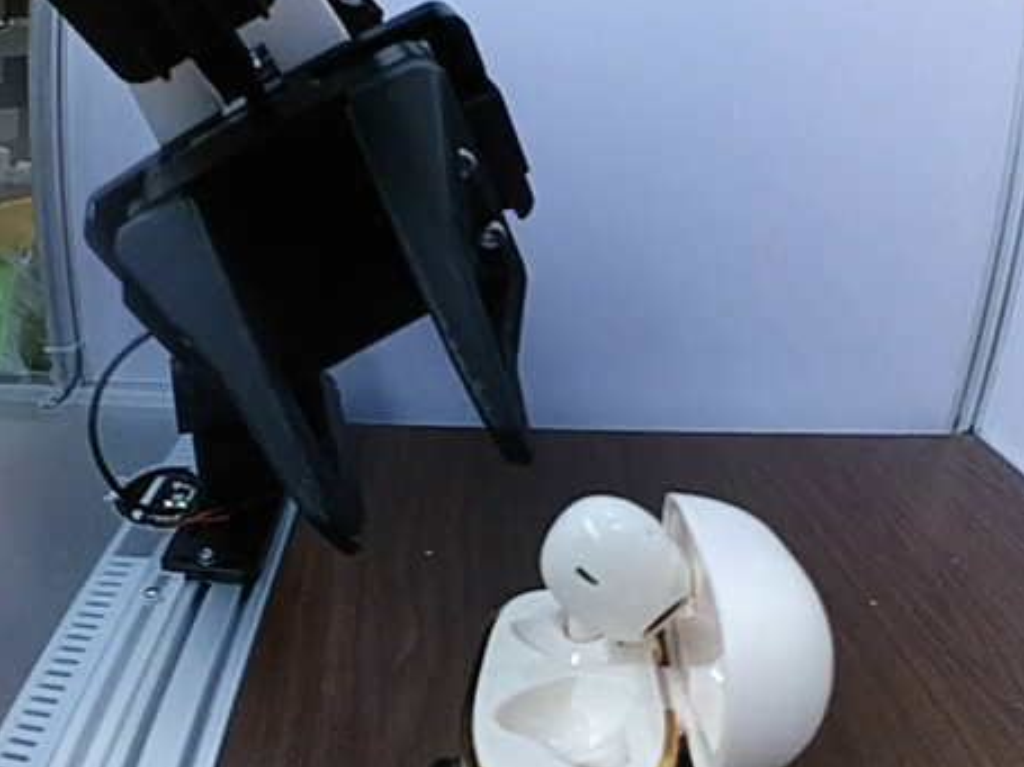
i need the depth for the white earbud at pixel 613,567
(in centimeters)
8.3 centimeters
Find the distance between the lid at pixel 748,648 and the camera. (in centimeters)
7.4 centimeters
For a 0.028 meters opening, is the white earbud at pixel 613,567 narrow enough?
yes
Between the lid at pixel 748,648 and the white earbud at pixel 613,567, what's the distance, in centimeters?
1.8 centimeters
